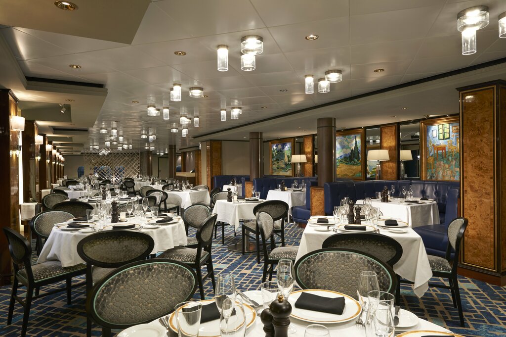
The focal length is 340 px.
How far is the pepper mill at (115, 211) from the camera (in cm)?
339.0
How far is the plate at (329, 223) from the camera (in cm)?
312.0
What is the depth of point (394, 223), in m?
2.927
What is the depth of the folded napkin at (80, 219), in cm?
331.0
